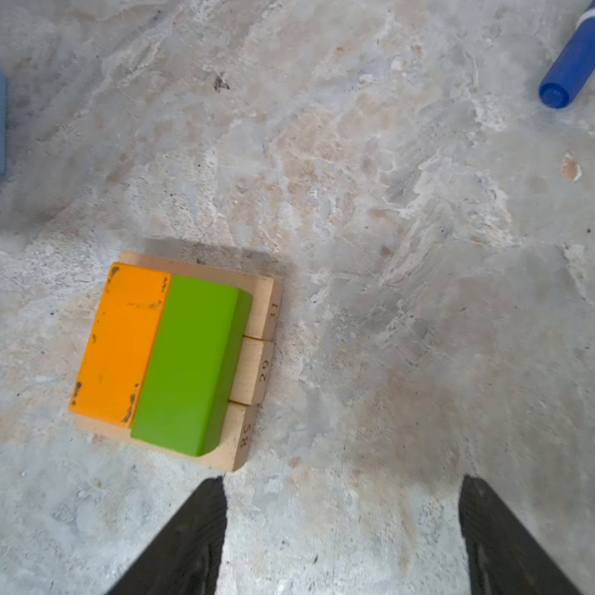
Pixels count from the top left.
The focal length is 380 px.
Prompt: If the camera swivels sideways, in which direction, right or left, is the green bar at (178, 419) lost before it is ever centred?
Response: right

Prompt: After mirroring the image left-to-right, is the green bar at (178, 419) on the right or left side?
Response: right

